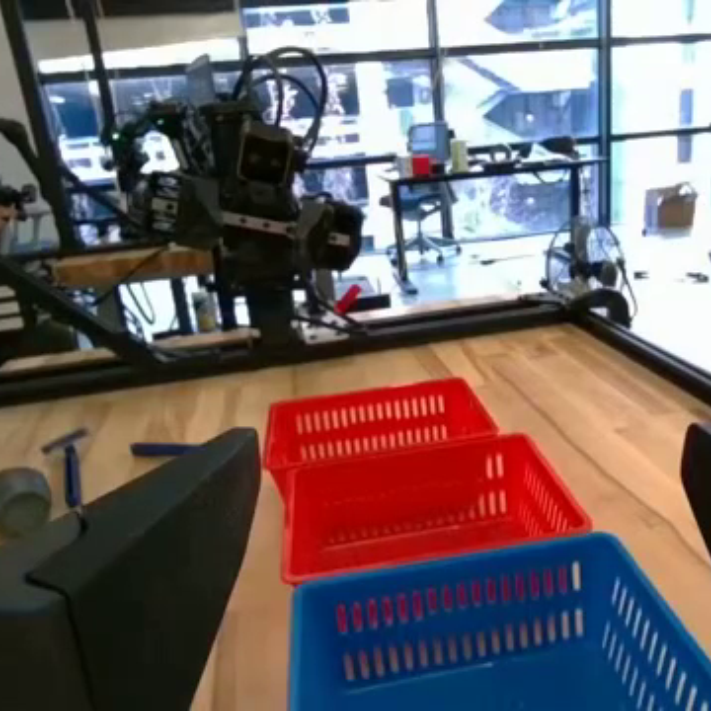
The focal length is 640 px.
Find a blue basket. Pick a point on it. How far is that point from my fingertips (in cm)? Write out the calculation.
Where the fingertips would meet: pixel (487, 464), depth ≈ 10.9 cm
Blue basket: pixel (532, 629), depth ≈ 30.8 cm
Forward = object depth − fingertip depth = 30.8 − 10.9 = 19.9 cm
Right of the fingertips ≈ 4.1 cm
Down from the fingertips ≈ 11.4 cm
Distance = √(forward² + right² + down²) = √(19.9² + 4.1² + 11.4²) = 23.3 cm
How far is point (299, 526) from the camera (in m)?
0.356
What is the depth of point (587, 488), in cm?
45.2
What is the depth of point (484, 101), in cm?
392.7
